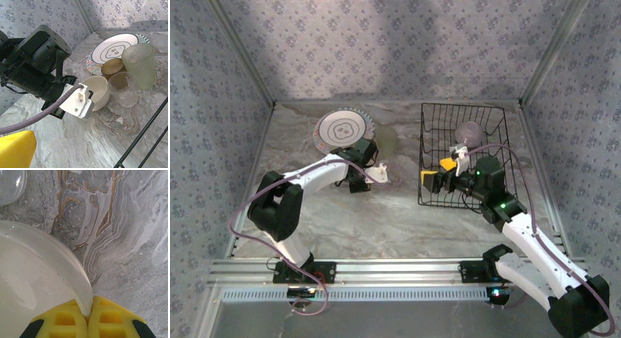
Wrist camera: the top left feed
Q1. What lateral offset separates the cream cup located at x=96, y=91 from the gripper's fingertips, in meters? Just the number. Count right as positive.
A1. -0.019

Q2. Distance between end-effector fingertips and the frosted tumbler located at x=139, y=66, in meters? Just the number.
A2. 0.260

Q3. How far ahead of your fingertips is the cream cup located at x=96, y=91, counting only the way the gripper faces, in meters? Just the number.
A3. 0.342

